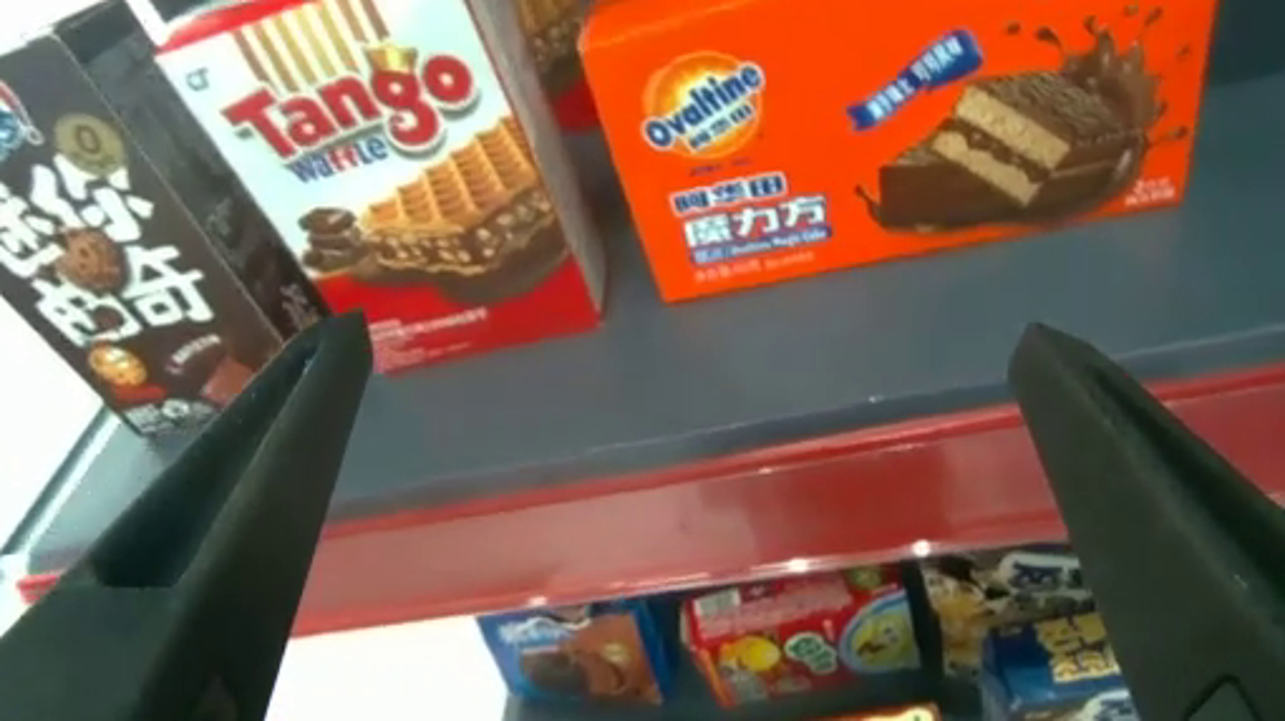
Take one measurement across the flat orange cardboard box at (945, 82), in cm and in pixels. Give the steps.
Real span ≈ 17.1 cm
Endpoints: (610, 148), (1211, 31)
Apparent span = sqrt((1211 - 610)^2 + (148 - 31)^2) = 612 px
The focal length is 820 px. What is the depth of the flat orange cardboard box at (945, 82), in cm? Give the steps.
Depth = focal length * real span / apparent span = 820 * 17.1 / 612 = 22.9 cm
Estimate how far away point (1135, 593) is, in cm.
9.5
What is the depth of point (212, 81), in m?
0.24
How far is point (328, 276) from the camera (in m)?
0.29
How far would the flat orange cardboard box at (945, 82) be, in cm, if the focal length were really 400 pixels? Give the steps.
Depth = focal length * real span / apparent span = 400 * 17.1 / 612 = 11.2 cm
